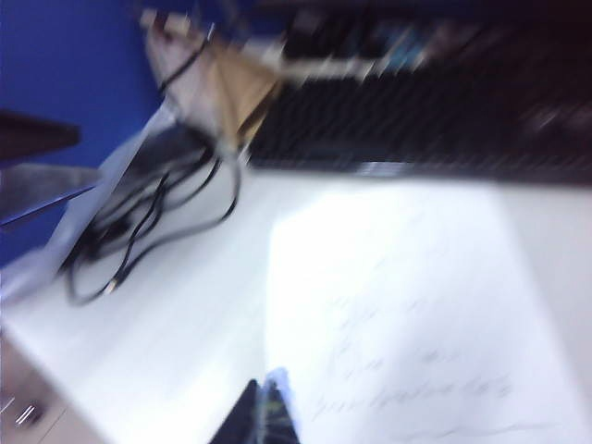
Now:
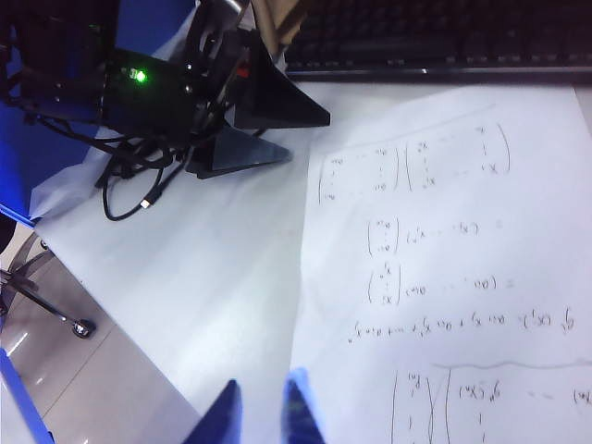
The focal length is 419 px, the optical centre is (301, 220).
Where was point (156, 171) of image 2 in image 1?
[124, 252]
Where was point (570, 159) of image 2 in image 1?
[493, 243]
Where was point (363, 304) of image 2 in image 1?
[327, 380]
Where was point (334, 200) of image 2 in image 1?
[293, 280]
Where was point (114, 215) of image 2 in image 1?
[79, 295]
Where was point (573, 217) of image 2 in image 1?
[499, 294]
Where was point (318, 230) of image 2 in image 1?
[282, 310]
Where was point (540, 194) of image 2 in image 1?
[472, 274]
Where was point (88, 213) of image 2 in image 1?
[51, 296]
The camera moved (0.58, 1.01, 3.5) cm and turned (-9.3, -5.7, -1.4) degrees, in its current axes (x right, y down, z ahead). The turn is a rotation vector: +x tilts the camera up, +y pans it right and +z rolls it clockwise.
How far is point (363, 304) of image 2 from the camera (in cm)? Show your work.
In image 1: (327, 380)
Lens distortion: small
Without the rotation = (327, 380) rotated by (9.3, 5.7, 1.4) degrees = (364, 308)
Parallax in y = 308 - 304 = 4 px, too small to triangulate
Estimated depth ~ 29.5 cm
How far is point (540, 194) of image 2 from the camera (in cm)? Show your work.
In image 1: (472, 274)
Lens distortion: small
Without the rotation = (472, 274) rotated by (9.3, 5.7, 1.4) degrees = (521, 211)
Parallax in x = 521 - 540 = -19 px
Pixels from centre = 521 - 301 = 220 px
Depth = (focal length * move right - pixels from centre * move ahead) / parallax = (419 * 0.58 - 220 * 3.5) / (-19) = (243.02 - 770) / (-19) = -526.98 / (-19) = 27.7 cm
